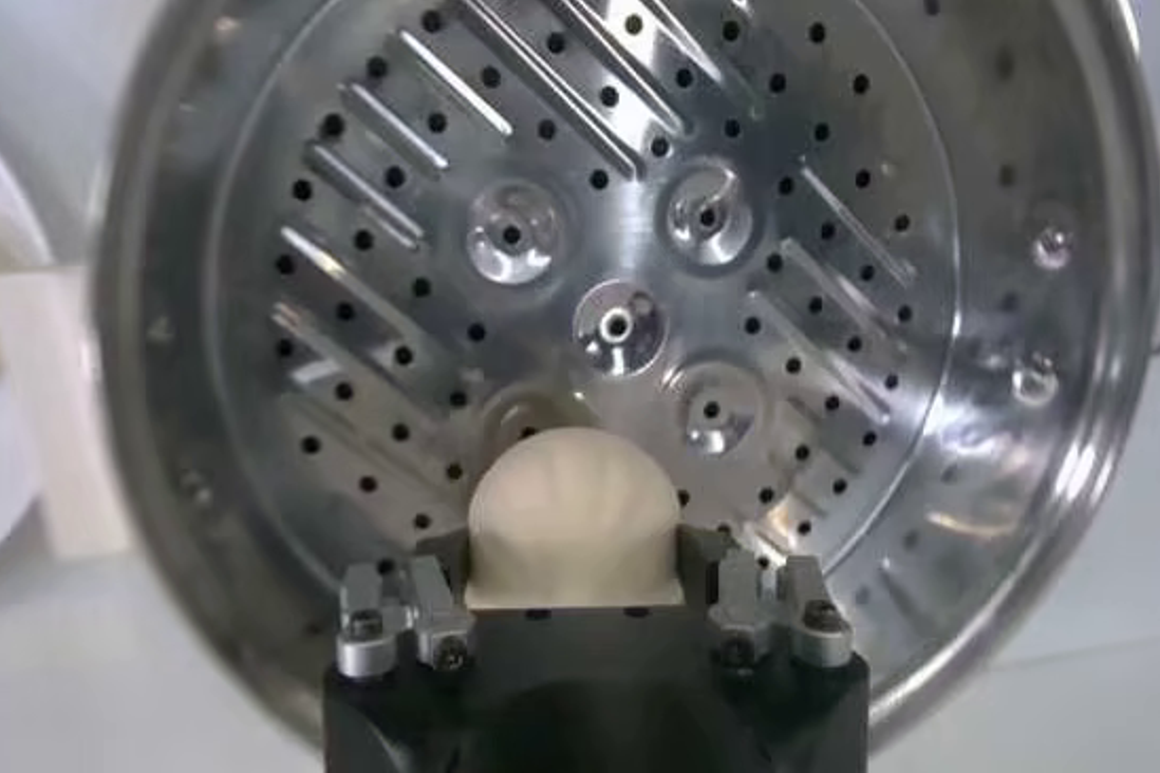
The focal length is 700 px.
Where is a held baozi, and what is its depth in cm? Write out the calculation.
Position in the image: (573, 514)
Opposite edges: (468, 519), (679, 515)
Apparent size = √((679 − 468)² + (519 − 515)²) = 211 px
Actual size ≈ 7.1 cm
Distance = focal length × actual size / apparent size = 700 × 7.1 / 211 = 23.6 cm
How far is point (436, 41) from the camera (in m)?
0.223
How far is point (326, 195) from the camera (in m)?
0.227
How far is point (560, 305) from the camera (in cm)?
25.1
